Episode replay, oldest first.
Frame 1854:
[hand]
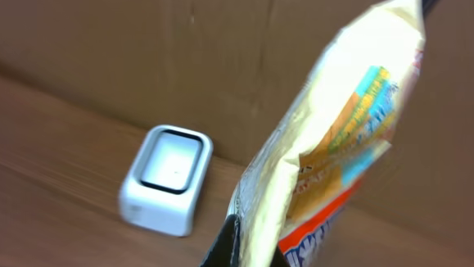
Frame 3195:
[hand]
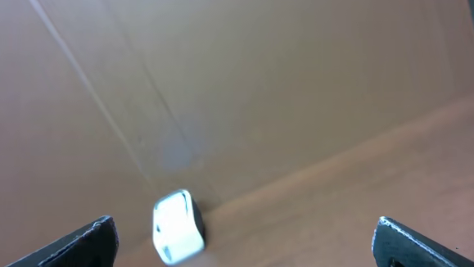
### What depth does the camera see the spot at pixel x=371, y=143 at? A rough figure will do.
Its depth is about 57 cm.

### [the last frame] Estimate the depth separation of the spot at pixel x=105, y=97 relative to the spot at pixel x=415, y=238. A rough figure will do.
That's about 55 cm.

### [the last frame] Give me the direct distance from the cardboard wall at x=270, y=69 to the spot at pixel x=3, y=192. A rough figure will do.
It's about 76 cm.

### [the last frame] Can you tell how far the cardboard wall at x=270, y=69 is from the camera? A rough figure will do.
58 cm, roughly.

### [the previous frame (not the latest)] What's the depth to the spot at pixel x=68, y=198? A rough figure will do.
Close to 38 cm.

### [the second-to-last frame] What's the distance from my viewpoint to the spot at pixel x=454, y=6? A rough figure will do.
Close to 23 cm.

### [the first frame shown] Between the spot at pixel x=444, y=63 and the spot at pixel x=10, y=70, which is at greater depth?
That would be the spot at pixel x=10, y=70.

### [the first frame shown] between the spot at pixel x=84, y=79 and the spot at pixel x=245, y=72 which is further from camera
That's the spot at pixel x=84, y=79.

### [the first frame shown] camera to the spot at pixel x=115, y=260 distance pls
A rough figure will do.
Approximately 33 cm.

